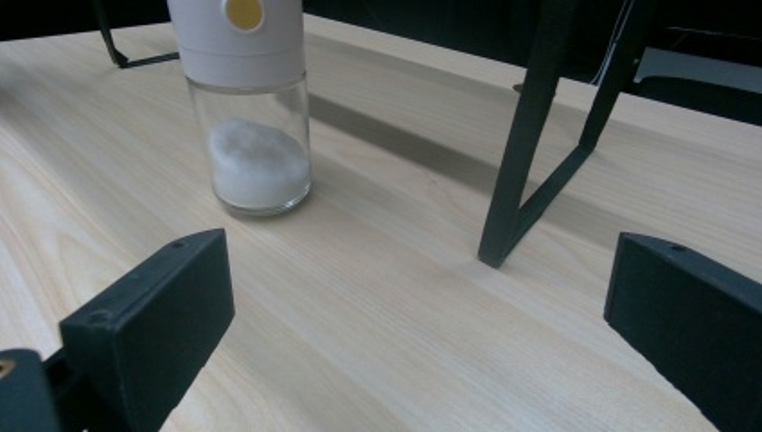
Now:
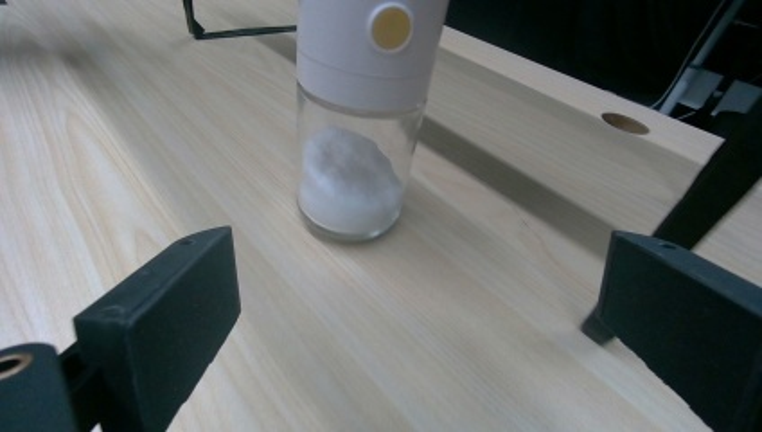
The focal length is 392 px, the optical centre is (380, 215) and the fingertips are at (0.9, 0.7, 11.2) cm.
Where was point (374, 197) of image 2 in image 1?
[280, 171]
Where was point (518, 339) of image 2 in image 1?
[423, 274]
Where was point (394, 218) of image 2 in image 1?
[305, 190]
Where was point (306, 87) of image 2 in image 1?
[191, 77]
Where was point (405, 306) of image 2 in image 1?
[319, 262]
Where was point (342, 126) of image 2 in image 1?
[242, 116]
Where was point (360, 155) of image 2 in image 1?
[265, 138]
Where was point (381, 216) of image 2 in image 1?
[290, 187]
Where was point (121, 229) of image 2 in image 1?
[43, 235]
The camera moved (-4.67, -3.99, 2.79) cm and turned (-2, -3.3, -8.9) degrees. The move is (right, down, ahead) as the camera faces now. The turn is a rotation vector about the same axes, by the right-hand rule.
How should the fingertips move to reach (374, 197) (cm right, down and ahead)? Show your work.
Match in image 1: (280, 171)
Lens distortion: small
Without the rotation = (280, 171) rotated by (2, 3.3, 8.9) degrees = (312, 145)
Parallax in x = 312 − 374 = -62 px
Pixels from centre = 312 − 380 = -68 px
Depth = (focal length × move right − pixels from centre × move ahead) ÷ parallax = (392 × (-4.67) − (-68) × 2.79) ÷ (-62) = (-1830.64 − (-189.72)) ÷ (-62) = -1640.92 ÷ (-62) = 26.5 cm
Right of the camera = (x − centre x) × depth ÷ focal length = (374 − 380) × 26.5 ÷ 392 = -0.4 cm
Down from the camera = (y − centre y) × depth ÷ focal length = (197 − 215) × 26.5 ÷ 392 = -1.2 cm
Offset = (right, down, depth) − fingertips = (-0.4, -1.2, 26.5) − (0.9, 0.7, 11.2) = (-1.3, -1.9, 15.3) cm
If I closed now, would that point be between the fingertips? no
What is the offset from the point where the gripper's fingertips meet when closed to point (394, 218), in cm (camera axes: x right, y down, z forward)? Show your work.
Match in image 1: (305, 190)
Lens distortion: small
Without the rotation = (305, 190) rotated by (2, 3.3, 8.9) degrees = (334, 167)
Parallax in x = 334 − 394 = -60 px
Pixels from centre = 334 − 380 = -46 px
Depth = (focal length × move right − pixels from centre × move ahead) ÷ parallax = (392 × (-4.67) − (-46) × 2.79) ÷ (-60) = (-1830.64 − (-128.34)) ÷ (-60) = -1702.3 ÷ (-60) = 28.4 cm
Right of the camera = (x − centre x) × depth ÷ focal length = (394 − 380) × 28.4 ÷ 392 = 1.0 cm
Down from the camera = (y − centre y) × depth ÷ focal length = (218 − 215) × 28.4 ÷ 392 = 0.2 cm
Offset = (right, down, depth) − fingertips = (1.0, 0.2, 28.4) − (0.9, 0.7, 11.2) = (0.1, -0.5, 17.2) cm
If I closed now, would that point be between the fingertips? no
